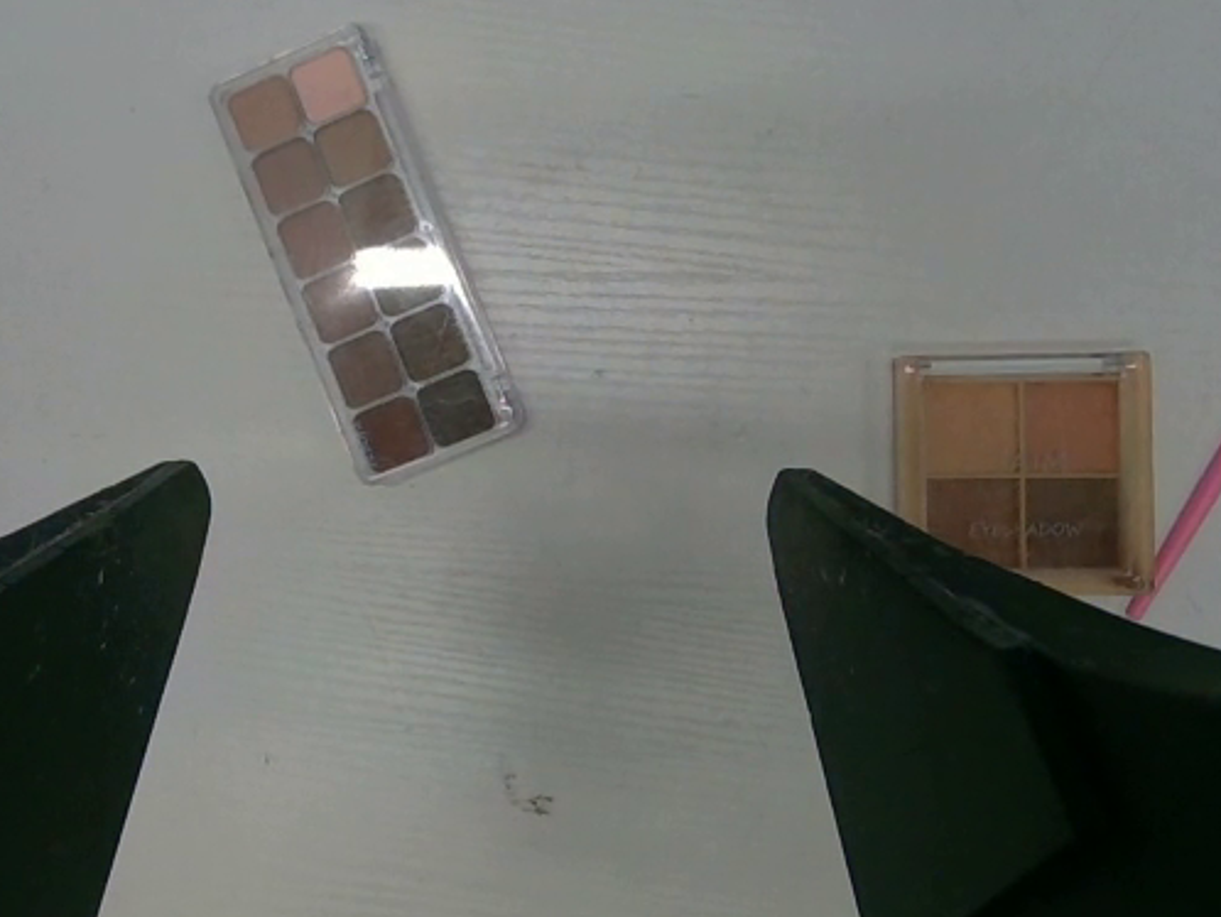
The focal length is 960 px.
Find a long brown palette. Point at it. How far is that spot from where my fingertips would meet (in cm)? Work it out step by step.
Where the fingertips would meet: pixel (486, 485), depth ≈ 14.9 cm
Long brown palette: pixel (366, 253), depth ≈ 28.6 cm
Ahead = object depth - fingertip depth = 28.6 - 14.9 = 13.7 cm
Right of the fingertips ≈ -4.1 cm
Down from the fingertips ≈ -5.3 cm
Total distance = √(ahead² + right² + down²) = √(13.7² + (-4.1)² + (-5.3)²) = 15.3 cm
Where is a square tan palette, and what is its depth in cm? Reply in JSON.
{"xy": [1023, 471], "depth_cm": 26.5}
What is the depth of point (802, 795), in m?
0.28
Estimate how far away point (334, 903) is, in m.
0.29
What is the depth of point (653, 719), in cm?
28.0
